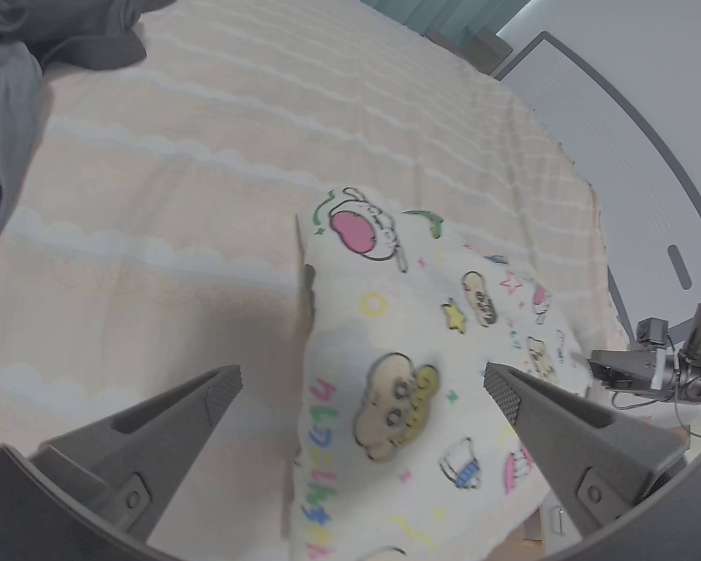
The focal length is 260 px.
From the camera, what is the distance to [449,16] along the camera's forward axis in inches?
37.79

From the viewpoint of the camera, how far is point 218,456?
0.102 metres

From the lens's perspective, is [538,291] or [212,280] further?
[538,291]

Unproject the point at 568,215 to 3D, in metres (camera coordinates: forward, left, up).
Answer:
(0.505, -0.542, 0.145)

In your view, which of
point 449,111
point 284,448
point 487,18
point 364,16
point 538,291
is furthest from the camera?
point 487,18

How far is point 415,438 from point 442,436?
0.019 metres

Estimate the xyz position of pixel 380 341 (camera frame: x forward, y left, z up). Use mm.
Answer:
(113, -13, -27)

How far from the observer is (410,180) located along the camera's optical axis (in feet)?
0.837

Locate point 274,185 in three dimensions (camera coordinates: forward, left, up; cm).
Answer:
(17.1, 5.4, 6.6)

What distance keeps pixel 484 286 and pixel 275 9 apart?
546mm

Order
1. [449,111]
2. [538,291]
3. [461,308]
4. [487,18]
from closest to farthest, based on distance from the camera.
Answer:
1. [461,308]
2. [538,291]
3. [449,111]
4. [487,18]

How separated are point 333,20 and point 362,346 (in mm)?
656

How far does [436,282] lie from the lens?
152mm

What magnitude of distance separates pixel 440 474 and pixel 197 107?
0.288 meters

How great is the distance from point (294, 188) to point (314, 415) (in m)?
0.147

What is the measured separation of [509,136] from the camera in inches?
22.07

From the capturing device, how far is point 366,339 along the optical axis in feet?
0.364

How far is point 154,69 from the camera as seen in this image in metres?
0.149

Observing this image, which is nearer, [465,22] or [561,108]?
[561,108]

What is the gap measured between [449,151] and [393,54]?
1.128ft

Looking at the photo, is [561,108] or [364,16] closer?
[364,16]

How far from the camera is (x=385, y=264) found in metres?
0.127

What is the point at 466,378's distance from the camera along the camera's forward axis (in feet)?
0.458
